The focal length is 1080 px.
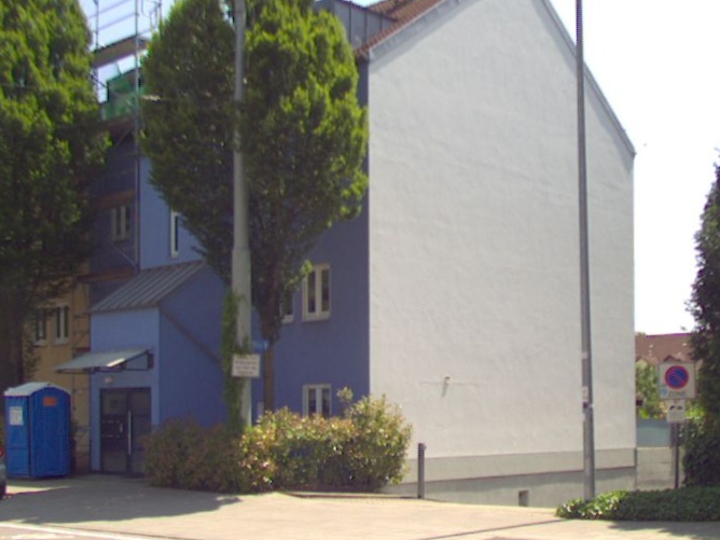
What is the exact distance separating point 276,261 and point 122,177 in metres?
10.1

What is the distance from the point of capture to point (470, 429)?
85.3 ft

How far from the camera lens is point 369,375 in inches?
931

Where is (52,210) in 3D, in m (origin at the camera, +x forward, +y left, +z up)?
(29.89, 8.34, 1.50)

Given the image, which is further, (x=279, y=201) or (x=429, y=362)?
(x=429, y=362)

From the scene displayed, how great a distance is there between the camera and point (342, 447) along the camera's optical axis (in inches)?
868

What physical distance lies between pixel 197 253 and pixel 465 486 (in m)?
8.42

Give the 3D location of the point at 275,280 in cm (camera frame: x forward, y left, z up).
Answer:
(2221, 172, -25)

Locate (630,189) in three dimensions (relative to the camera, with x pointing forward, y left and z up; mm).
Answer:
(32604, -8154, 2346)

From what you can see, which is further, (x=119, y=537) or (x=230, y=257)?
(x=230, y=257)

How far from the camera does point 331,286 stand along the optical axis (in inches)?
972

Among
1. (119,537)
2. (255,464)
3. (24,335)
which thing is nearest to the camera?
(119,537)

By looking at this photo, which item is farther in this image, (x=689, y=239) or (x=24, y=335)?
(x=24, y=335)

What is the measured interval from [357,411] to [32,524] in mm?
7656

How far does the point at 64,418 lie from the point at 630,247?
55.8 ft

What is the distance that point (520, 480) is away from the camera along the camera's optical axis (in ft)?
89.6

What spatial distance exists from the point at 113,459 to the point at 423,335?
8.35 metres

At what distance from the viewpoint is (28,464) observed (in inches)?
988

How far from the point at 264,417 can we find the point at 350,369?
2.46 metres

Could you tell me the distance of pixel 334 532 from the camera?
48.8ft

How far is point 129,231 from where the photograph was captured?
30521 millimetres

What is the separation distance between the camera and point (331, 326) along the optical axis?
24.6 m

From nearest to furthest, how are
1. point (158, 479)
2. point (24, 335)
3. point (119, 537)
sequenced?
point (119, 537) → point (158, 479) → point (24, 335)
